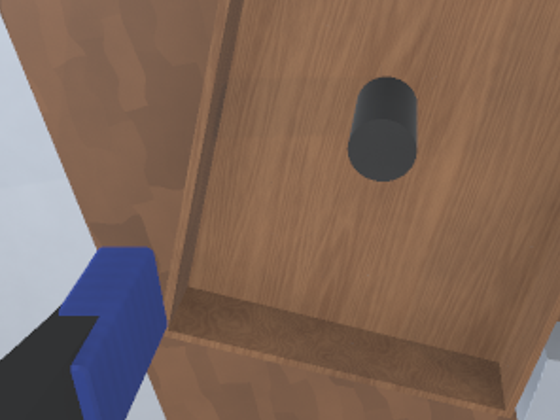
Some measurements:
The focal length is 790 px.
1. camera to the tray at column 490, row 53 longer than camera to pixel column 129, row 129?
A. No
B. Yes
A.
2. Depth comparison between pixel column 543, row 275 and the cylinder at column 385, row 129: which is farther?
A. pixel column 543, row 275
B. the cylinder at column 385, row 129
A.
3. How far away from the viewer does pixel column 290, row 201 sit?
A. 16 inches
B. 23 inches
A.
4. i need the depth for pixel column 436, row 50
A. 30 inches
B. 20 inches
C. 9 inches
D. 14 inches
D.
